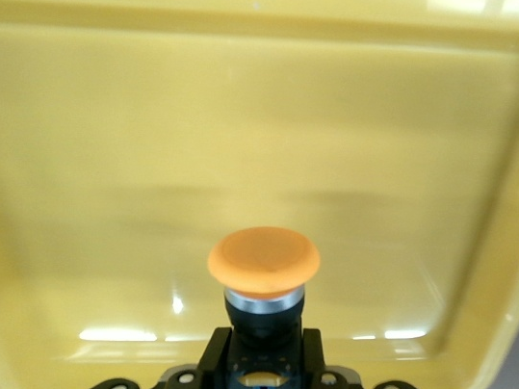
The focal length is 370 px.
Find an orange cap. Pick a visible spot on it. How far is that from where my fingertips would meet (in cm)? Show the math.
Where the fingertips would meet: at (269, 351), depth ≈ 16.4 cm
Orange cap: at (263, 263), depth ≈ 12.5 cm
Ahead = object depth - fingertip depth = 12.5 - 16.4 = -3.9 cm
Right of the fingertips ≈ 0.0 cm
Down from the fingertips ≈ -4.4 cm
Straight-line distance = √(ahead² + right² + down²) = √((-3.9)² + 0.0² + (-4.4)²) = 5.9 cm
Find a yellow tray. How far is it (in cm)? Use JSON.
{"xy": [412, 127], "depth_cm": 19.8}
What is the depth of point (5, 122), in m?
0.184
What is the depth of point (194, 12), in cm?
14.8
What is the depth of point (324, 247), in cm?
23.2
